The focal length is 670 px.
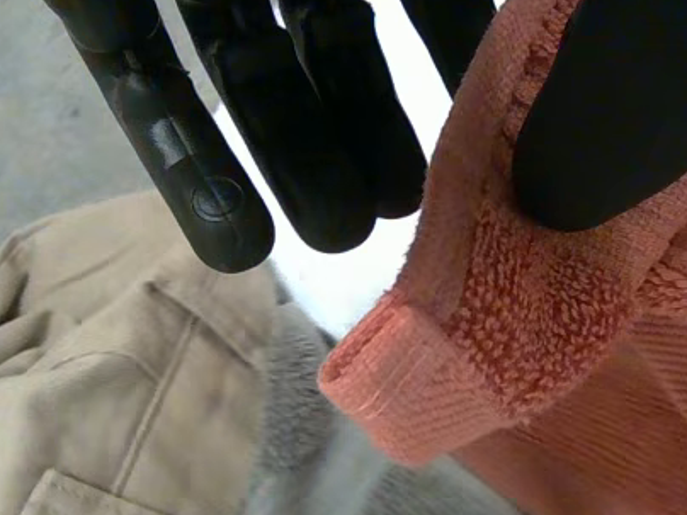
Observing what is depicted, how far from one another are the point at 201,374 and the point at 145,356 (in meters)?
0.019

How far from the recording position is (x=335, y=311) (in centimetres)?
30.3

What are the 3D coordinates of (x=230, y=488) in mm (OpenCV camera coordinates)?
(-32, 67, 197)

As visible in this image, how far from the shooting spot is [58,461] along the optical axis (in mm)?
174

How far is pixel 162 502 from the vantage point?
183 millimetres

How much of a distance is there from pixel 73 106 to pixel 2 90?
0.052 meters

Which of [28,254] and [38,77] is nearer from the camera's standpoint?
[28,254]

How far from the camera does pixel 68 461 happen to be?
6.92 inches

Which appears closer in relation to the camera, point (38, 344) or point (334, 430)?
point (334, 430)

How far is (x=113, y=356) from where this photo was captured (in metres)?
0.196

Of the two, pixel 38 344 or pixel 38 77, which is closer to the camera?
pixel 38 344

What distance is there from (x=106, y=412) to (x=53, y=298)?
19.7 cm

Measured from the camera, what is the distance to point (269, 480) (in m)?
0.203

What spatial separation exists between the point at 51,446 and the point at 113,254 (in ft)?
0.640

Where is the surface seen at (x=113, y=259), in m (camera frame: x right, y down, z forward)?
(-0.118, 0.001, 0.357)

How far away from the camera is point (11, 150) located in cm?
57.2

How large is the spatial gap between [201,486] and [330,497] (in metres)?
0.037

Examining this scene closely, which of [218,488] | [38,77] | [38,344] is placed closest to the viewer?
[218,488]

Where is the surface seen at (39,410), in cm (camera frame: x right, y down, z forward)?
(-7.8, 3.9, 17.9)

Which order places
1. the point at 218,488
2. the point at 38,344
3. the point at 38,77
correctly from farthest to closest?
the point at 38,77, the point at 38,344, the point at 218,488

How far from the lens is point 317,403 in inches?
8.77

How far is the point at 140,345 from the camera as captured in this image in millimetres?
203

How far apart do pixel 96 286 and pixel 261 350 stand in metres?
0.151
